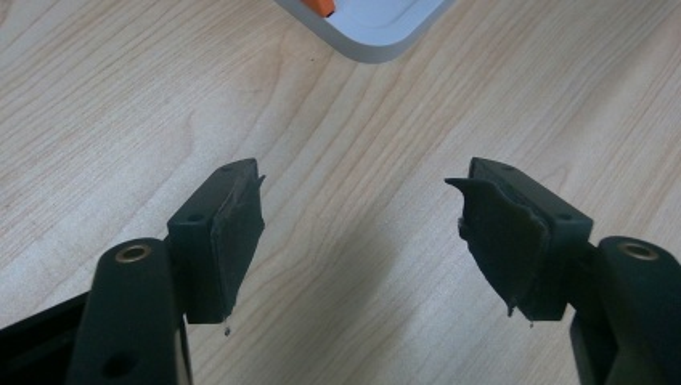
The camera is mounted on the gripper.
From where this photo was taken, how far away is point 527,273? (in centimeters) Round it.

Close to 8 cm.

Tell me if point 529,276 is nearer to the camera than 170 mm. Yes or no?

Yes

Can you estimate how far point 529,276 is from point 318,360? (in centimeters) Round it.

8 cm or so.

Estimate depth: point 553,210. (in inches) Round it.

Depth: 3 in.

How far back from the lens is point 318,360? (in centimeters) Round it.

The camera is 13 cm from point 318,360.

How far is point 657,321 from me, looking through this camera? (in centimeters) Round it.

The camera is 5 cm from point 657,321.

